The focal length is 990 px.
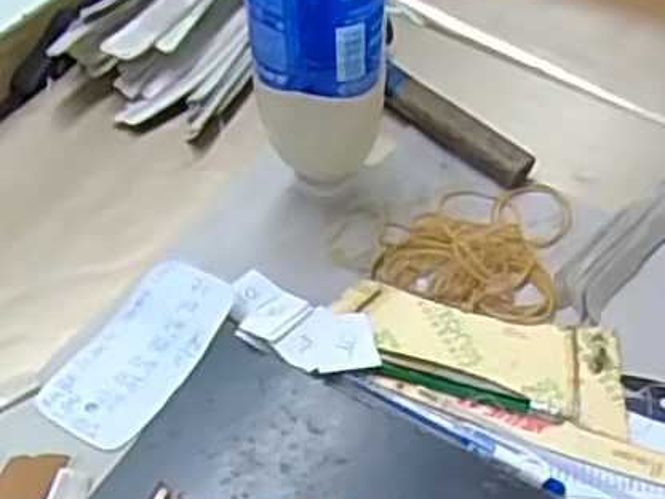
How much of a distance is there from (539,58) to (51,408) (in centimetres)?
38.7

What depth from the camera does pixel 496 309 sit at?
520mm

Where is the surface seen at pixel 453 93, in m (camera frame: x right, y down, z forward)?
(0.074, -0.094, 0.608)

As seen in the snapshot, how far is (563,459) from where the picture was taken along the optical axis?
0.458m

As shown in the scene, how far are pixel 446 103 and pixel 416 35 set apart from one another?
3.17 inches

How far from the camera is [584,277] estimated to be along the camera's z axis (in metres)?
0.518

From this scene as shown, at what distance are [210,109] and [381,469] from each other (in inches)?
10.52

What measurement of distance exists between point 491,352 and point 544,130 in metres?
0.180

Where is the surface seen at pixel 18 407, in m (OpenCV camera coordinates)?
(-0.146, 0.074, 0.474)

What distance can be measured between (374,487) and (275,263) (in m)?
0.173

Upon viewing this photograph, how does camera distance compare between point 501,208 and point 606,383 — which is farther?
point 501,208

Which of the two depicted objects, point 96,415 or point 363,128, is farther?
point 363,128

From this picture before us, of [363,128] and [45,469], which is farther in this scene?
[363,128]

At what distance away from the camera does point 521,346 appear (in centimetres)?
49.6

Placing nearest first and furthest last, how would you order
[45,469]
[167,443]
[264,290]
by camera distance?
[167,443], [45,469], [264,290]

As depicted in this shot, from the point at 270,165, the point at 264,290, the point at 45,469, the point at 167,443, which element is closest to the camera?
the point at 167,443

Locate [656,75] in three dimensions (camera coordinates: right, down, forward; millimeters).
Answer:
(214, -115, 654)

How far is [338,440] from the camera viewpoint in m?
0.414

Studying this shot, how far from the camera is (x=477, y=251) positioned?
0.528 metres

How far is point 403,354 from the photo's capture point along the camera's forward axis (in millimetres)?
493

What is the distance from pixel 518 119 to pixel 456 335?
17.6cm

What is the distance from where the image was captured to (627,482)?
0.453m

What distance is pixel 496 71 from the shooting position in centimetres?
65.5
